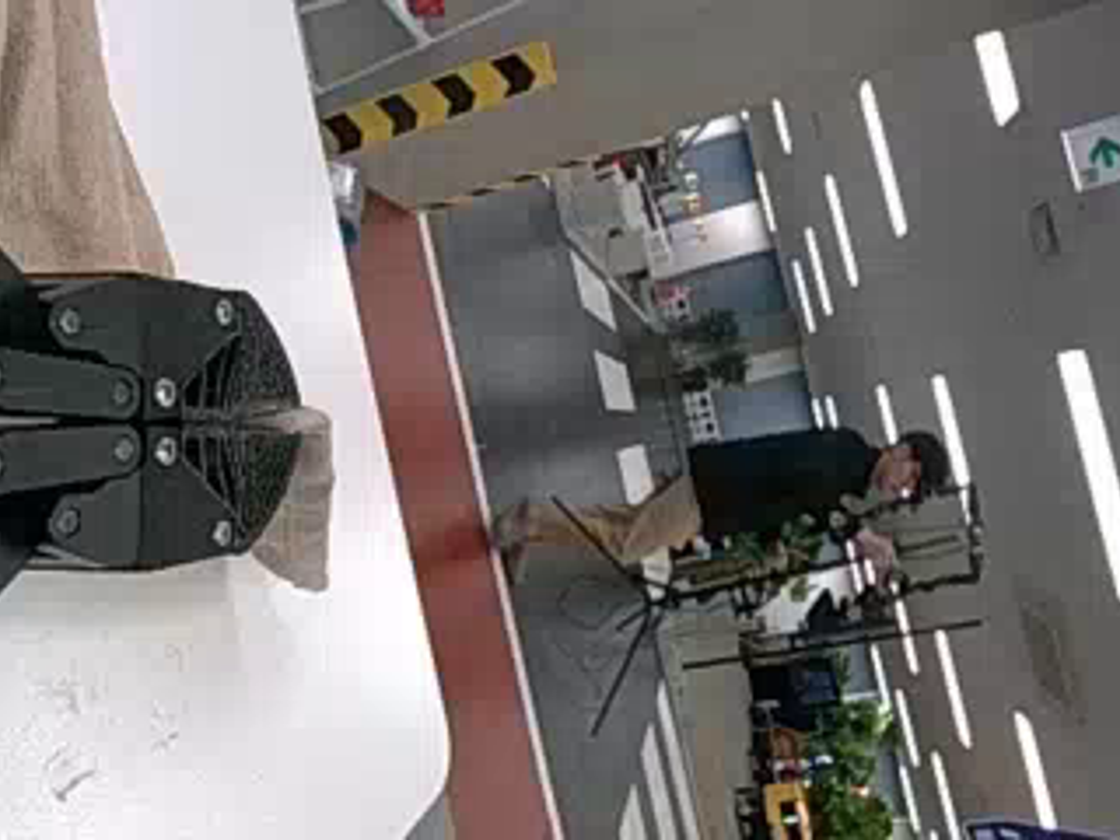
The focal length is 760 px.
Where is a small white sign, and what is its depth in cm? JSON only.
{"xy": [1107, 155], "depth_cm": 264.5}
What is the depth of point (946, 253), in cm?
512.8
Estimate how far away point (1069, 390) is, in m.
3.66
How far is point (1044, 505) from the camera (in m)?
4.40
